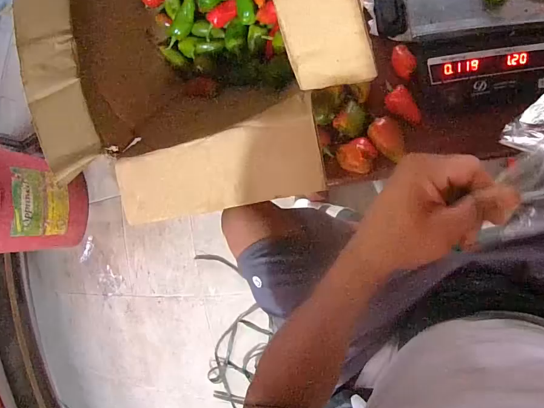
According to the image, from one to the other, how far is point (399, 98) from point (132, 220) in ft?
1.417

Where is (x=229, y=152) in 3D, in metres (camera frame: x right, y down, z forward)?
(-0.048, -0.053, 0.402)

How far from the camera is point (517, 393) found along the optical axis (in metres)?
0.227

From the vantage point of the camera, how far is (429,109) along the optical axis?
503mm

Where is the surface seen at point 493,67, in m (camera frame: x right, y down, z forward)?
(0.301, -0.194, 0.429)

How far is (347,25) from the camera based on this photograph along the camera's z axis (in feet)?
0.950

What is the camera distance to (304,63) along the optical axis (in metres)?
0.338

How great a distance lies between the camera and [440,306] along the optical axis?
1.412 feet

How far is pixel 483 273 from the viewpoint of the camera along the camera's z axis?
0.406m

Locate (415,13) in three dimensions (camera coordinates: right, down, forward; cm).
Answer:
(18.1, -26.4, 43.7)

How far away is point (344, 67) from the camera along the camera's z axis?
31.5 cm

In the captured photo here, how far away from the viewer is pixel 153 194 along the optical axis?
46.7cm

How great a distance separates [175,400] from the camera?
1.416 m

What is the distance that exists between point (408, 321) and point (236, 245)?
0.947 ft

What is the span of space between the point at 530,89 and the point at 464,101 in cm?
10.7
